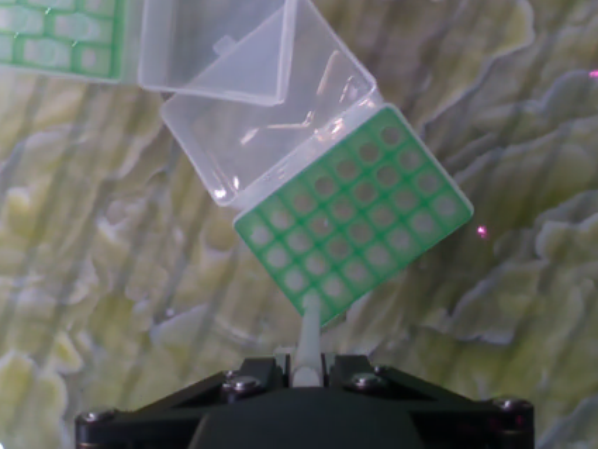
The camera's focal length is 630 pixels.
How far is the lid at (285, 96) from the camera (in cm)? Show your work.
Physical size ≈ 13.8 cm
Opposite edges: (196, 167), (346, 48)
Size in pixels = √((346 − 196)² + (167 − 48)²) = 191 px
Distance = focal length × physical size ÷ size in pixels = 630 × 13.8 ÷ 191 = 45.5 cm
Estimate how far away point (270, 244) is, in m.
0.383
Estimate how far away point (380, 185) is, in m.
0.375
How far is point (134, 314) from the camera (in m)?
0.533
